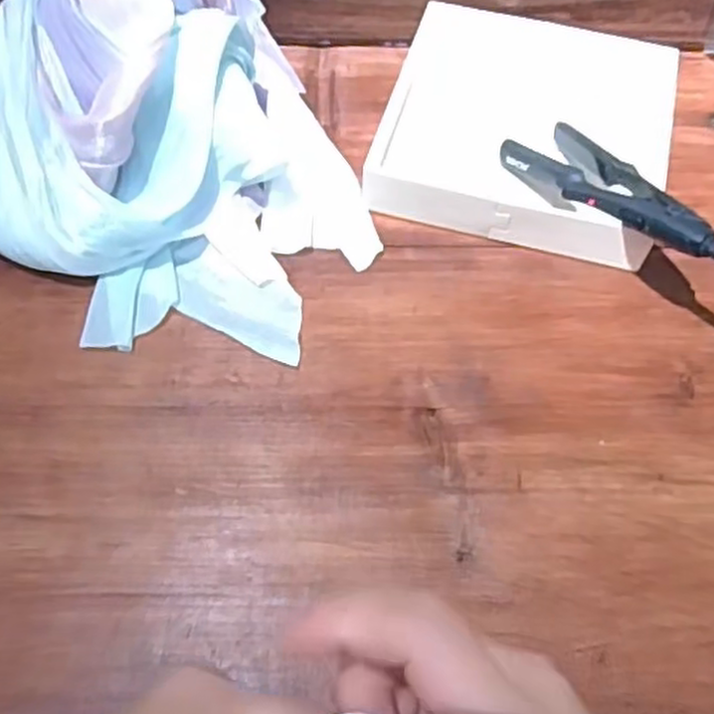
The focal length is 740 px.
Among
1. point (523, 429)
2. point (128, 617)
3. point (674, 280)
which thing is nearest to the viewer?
point (128, 617)

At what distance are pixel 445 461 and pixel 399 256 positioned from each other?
0.16m

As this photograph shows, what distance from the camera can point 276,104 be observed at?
0.59 metres

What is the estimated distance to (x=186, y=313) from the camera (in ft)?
1.61

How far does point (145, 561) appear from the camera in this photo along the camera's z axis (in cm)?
40.5

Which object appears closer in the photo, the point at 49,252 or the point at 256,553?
the point at 256,553

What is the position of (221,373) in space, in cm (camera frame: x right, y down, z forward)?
(-8.9, 1.1, 47.1)

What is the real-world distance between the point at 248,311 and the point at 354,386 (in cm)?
9.0

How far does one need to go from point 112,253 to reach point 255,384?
0.13 m

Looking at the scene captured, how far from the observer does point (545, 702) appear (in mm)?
188

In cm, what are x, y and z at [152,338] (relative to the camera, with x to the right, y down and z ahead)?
(-13.7, -1.2, 48.3)

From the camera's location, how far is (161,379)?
468mm

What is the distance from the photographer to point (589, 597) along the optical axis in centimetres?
40.5

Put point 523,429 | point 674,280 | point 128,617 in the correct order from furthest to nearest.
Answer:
point 674,280, point 523,429, point 128,617

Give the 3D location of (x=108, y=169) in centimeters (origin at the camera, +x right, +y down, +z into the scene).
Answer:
(-17.6, -13.1, 51.3)

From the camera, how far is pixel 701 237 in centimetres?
45.2

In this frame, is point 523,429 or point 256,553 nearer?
point 256,553

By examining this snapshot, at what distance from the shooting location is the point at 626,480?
1.452 feet

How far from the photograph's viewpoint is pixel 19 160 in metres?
0.48

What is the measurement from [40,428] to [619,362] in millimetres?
368

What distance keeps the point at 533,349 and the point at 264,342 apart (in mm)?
177

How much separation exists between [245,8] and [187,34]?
0.14 meters
